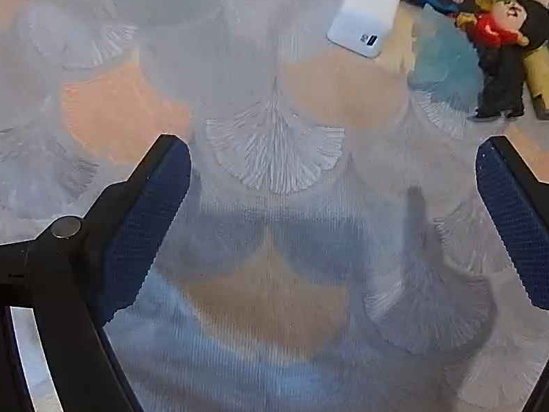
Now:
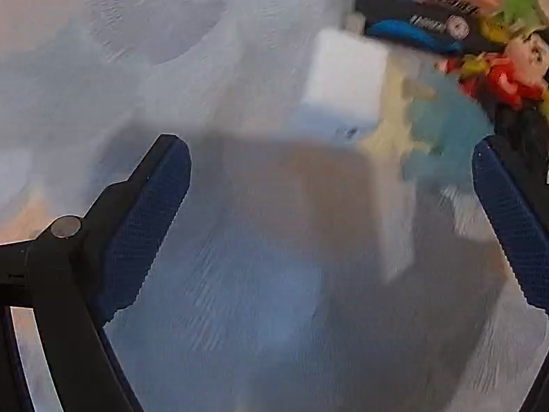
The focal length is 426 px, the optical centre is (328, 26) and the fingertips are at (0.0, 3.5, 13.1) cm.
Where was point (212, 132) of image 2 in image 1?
[271, 33]
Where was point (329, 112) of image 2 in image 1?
[358, 17]
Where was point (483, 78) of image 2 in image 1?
[472, 26]
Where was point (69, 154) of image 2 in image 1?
[166, 31]
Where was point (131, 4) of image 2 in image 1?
out of view
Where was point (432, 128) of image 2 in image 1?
[433, 50]
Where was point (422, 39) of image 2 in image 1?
out of view
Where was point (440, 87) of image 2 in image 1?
[440, 27]
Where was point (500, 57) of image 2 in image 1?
[486, 14]
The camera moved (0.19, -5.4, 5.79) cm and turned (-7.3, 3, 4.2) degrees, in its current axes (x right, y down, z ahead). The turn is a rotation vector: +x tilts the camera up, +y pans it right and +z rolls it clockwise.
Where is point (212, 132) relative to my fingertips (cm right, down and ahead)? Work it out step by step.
In image 1: (271, 33)
Lens distortion: small
With the camera's turn undone = (271, 33) rotated by (7.3, -3, -4.2) degrees = (246, -17)
Shift in y = -17 - 132 = -149 px
Pixels from centre = -17 - 26 = -43 px
Depth = (focal length * move down - pixels from centre * move ahead) / shift = (426 * (-5.4) - (-43) * 5.79) / (-149) = (-2300.4 - (-248.97)) / (-149) = -2051.43 / (-149) = 13.8 cm
Right of the camera ≈ -3.9 cm
Down from the camera ≈ 3.6 cm
Offset = (right, down, depth) - fingertips = (-3.9, 3.6, 13.8) - (0.0, 3.5, 13.1) = (-3.9, 0.1, 0.7) cm
Would the fingertips close on that exact spot? maybe
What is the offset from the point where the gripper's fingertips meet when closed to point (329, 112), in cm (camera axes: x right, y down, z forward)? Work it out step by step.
In image 1: (358, 17)
Lens distortion: small
With the camera's turn undone = (358, 17) rotated by (7.3, -3, -4.2) degrees = (333, -39)
Shift in y = -39 - 112 = -151 px
Pixels from centre = -39 - 26 = -65 px
Depth = (focal length * move down - pixels from centre * move ahead) / shift = (426 * (-5.4) - (-65) * 5.79) / (-151) = (-2300.4 - (-376.35)) / (-151) = -1924.05 / (-151) = 12.7 cm
Right of the camera = (x - centre x) * depth / focal length = (329 - 328) * 12.7 / 426 = 0.0 cm
Down from the camera = (y - centre y) * depth / focal length = (112 - 26) * 12.7 / 426 = 2.6 cm
Offset = (right, down, depth) - fingertips = (0.0, 2.6, 12.7) - (0.0, 3.5, 13.1) = (0.0, -0.9, -0.4) cm
Would the fingertips close on that exact spot? yes
